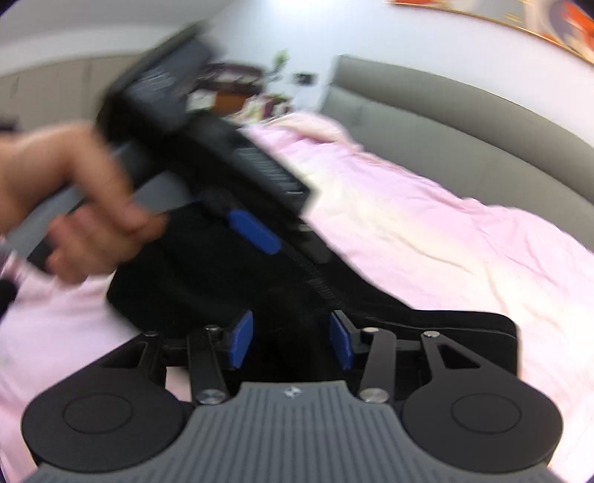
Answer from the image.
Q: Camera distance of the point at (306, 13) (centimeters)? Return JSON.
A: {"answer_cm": 143.2}
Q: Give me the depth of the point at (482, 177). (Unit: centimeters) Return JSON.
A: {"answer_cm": 83.2}
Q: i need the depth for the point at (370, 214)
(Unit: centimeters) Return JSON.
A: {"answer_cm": 54.4}
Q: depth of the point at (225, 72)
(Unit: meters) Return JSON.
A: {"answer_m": 1.668}
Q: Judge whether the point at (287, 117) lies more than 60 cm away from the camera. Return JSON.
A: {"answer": true}
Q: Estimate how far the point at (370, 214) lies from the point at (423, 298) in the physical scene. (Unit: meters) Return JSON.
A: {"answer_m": 0.240}
